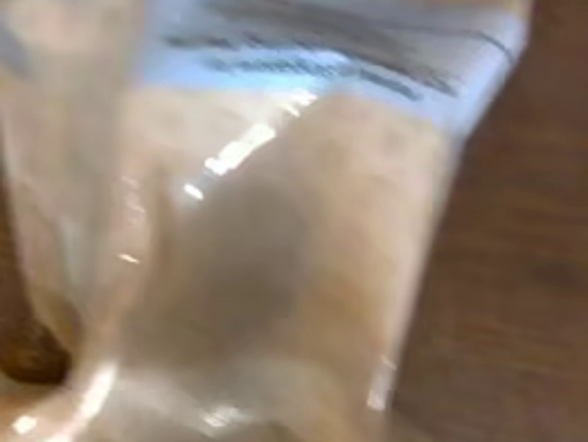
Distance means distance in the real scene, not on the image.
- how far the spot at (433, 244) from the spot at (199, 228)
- ~79 mm
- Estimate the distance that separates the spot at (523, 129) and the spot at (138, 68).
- ~111 mm
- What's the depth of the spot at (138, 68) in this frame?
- ~124 mm
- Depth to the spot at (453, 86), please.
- ~131 mm
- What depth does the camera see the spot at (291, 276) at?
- ~126 mm
